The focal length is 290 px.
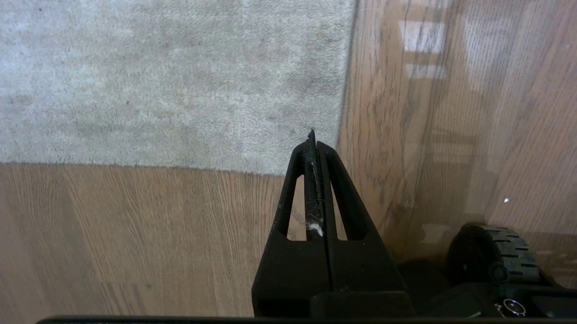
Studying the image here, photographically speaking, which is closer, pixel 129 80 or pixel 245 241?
pixel 129 80

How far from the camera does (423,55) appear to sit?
1.388 feet

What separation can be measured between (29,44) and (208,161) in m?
0.311

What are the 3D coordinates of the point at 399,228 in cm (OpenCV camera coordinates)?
(20.6, 11.7, 54.7)

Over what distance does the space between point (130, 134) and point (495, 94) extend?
0.581 m

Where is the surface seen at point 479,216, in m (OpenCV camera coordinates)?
(0.347, 0.092, 0.529)

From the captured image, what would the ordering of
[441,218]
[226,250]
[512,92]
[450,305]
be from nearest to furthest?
[450,305]
[512,92]
[441,218]
[226,250]

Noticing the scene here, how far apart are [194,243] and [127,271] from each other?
0.177 metres

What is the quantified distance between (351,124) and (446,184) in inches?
8.04

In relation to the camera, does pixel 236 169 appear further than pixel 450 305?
Yes

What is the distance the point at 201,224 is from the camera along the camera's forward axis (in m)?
0.558

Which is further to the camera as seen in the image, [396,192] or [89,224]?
[89,224]

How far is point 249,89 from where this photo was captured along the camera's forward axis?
0.436 m

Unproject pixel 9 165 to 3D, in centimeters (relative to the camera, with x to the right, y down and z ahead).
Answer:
(-51.0, -0.1, 52.6)

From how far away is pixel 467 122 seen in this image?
46.1cm

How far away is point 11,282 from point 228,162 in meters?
0.600

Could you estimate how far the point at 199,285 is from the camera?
623mm

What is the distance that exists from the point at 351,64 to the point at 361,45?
2.9cm

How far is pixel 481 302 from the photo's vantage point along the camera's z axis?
353 mm

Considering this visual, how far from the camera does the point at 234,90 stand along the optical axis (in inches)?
17.27

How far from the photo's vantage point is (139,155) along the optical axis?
1.620 ft

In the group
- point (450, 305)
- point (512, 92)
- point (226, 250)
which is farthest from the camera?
point (226, 250)

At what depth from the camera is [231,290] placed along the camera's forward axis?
0.624 metres
